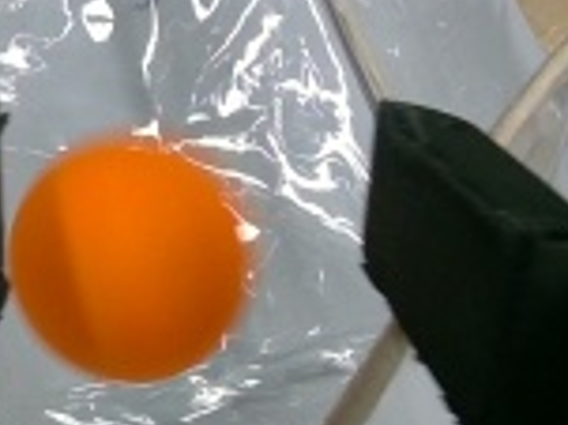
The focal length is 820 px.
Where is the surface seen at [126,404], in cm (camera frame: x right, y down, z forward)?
(-5.5, 6.6, 28.6)

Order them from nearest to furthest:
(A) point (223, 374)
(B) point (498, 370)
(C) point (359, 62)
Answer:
1. (B) point (498, 370)
2. (A) point (223, 374)
3. (C) point (359, 62)

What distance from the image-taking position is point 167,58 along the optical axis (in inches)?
12.95

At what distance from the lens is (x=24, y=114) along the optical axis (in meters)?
0.30

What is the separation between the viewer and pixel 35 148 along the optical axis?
297 mm

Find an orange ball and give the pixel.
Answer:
[133, 253]

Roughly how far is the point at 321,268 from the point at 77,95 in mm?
116

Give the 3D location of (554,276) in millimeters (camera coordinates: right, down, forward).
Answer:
(22, 5, 77)

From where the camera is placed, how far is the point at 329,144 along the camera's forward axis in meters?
0.35

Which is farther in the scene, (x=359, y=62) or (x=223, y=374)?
(x=359, y=62)

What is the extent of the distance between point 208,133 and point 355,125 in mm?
66

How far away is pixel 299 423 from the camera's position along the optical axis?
1.018ft

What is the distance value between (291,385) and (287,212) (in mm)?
65

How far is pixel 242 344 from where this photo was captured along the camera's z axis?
0.31 meters

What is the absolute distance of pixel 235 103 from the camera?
1.103 ft

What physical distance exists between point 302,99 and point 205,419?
136 millimetres

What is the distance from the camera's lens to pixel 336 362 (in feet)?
1.06
